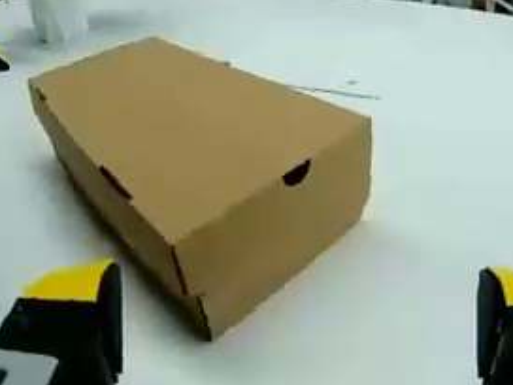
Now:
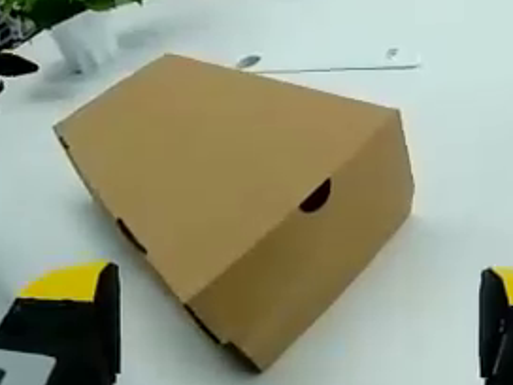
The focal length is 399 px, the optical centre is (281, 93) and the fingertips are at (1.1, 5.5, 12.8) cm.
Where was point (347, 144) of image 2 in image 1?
[326, 136]
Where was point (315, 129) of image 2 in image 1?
[296, 121]
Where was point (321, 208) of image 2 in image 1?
[298, 184]
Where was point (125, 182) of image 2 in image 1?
[110, 135]
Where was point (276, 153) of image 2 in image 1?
[261, 134]
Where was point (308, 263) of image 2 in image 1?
[276, 235]
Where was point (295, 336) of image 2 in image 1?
[250, 308]
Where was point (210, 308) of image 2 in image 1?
[188, 257]
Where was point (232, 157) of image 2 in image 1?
[220, 131]
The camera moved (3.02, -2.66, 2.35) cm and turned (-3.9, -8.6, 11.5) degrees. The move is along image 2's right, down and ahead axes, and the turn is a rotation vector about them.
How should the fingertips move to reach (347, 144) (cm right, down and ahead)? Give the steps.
In image 1: (326, 136)
Lens distortion: small
Corrected for the turn = (326, 136) rotated by (3.9, 8.6, -11.5) degrees = (393, 94)
Parallax in y = 94 - 144 = -50 px
Pixels from centre = 94 - 93 = 1 px
Depth = (focal length * move down - pixels from centre * move ahead) / parallax = (399 * (-2.66) - 1 * 2.35) / (-50) = (-1061.34 - 2.35) / (-50) = -1063.69 / (-50) = 21.3 cm
Right of the camera = (x - centre x) * depth / focal length = (347 - 281) * 21.3 / 399 = 3.5 cm
Down from the camera = (y - centre y) * depth / focal length = (144 - 93) * 21.3 / 399 = 2.7 cm
Offset = (right, down, depth) - fingertips = (3.5, 2.7, 21.3) - (1.1, 5.5, 12.8) = (2.4, -2.8, 8.5) cm
Between the fingers? no
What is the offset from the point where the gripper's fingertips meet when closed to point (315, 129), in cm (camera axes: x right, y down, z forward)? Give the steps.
In image 1: (296, 121)
Lens distortion: small
Corrected for the turn = (296, 121) rotated by (3.9, 8.6, -11.5) degrees = (359, 85)
Parallax in x = 359 - 315 = 44 px
Pixels from centre = 359 - 281 = 78 px
Depth = (focal length * move right - pixels from centre * move ahead) / parallax = (399 * 3.02 - 78 * 2.35) / 44 = (1204.98 - 183.3) / 44 = 1021.68 / 44 = 23.2 cm
Right of the camera = (x - centre x) * depth / focal length = (315 - 281) * 23.2 / 399 = 2.0 cm
Down from the camera = (y - centre y) * depth / focal length = (129 - 93) * 23.2 / 399 = 2.1 cm
Offset = (right, down, depth) - fingertips = (2.0, 2.1, 23.2) - (1.1, 5.5, 12.8) = (0.9, -3.4, 10.4) cm
Between the fingers? no
